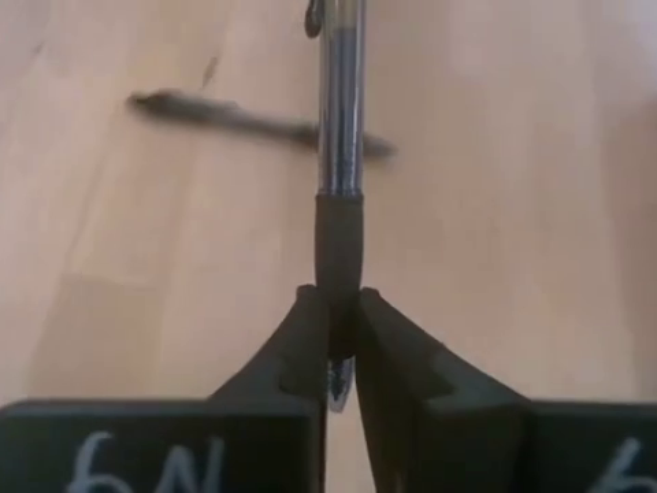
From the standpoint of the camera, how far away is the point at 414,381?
2.53 inches

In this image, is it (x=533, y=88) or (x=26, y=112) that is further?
(x=533, y=88)

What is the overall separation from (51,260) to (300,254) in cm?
11.2

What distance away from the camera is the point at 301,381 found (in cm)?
6.2

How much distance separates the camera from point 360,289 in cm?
10.2

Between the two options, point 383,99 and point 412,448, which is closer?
point 412,448

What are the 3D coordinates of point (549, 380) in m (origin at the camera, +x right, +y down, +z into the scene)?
(0.108, 0.066, 0.228)

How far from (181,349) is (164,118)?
0.116 metres

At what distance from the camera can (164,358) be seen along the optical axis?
0.602 ft

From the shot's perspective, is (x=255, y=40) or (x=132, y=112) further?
(x=255, y=40)

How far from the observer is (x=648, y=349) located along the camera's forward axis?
249mm

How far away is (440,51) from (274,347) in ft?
0.860

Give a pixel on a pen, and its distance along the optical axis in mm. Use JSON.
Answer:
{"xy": [340, 122], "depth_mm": 96}

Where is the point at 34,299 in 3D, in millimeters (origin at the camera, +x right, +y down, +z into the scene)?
(-124, 22, 177)

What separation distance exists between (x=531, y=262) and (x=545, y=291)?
0.65 inches

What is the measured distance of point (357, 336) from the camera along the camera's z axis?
90mm

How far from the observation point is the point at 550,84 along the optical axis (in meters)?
0.297

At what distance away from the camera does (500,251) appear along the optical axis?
0.245m
